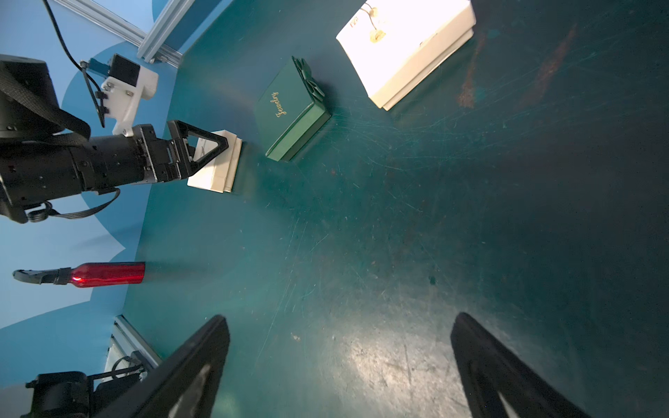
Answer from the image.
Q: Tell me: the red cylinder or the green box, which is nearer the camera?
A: green box
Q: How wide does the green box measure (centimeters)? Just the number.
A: 8.8
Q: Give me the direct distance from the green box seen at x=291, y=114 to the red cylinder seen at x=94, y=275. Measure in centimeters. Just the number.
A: 56.0
